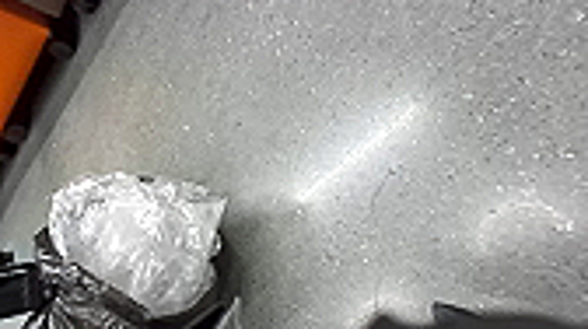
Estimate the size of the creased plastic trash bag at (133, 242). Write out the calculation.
True size: about 16.1 cm
Edge pixels: (51, 231), (214, 254)
Apparent size = sqrt((214 - 51)^2 + (254 - 231)^2) = 165 px
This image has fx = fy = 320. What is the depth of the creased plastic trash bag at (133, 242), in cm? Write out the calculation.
Distance = focal length * true size / apparent size = 320 * 16.1 / 165 = 31.2 cm
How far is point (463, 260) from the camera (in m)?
0.271
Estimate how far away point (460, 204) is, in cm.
28.1
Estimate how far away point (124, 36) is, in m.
0.792
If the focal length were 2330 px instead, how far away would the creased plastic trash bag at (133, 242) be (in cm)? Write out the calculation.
Distance = focal length * true size / apparent size = 2330 * 16.1 / 165 = 227.4 cm
